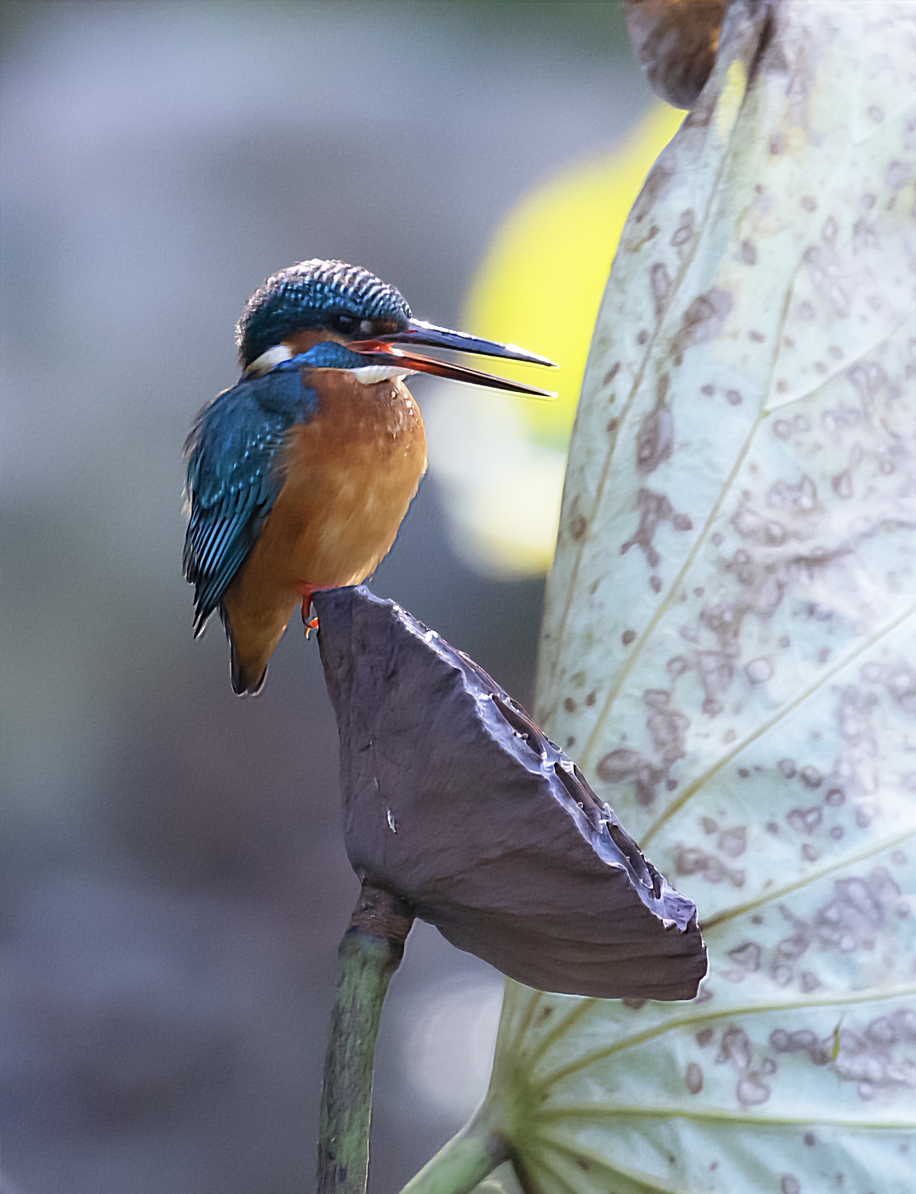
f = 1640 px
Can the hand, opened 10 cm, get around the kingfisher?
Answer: yes
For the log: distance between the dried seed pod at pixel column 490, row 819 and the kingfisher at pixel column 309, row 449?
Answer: approximately 10.4 cm
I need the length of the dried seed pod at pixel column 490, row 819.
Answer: approximately 8.8 cm
